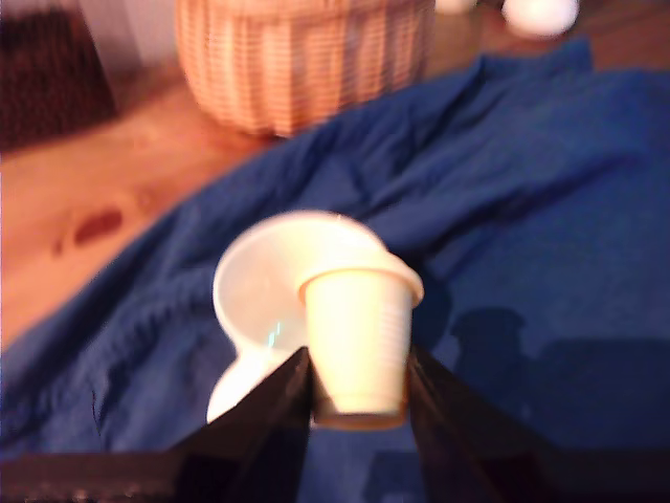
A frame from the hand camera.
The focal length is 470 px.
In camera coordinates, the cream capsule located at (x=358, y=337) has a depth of 11.3 centimetres.
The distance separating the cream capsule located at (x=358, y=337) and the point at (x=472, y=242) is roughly 21.7 centimetres.
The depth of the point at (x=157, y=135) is 42.0 centimetres.
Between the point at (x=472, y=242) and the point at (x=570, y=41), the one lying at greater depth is the point at (x=570, y=41).
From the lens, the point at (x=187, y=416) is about 24.7 centimetres away.
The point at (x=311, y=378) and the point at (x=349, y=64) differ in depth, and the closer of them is the point at (x=311, y=378).
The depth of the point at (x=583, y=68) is 42.8 centimetres.
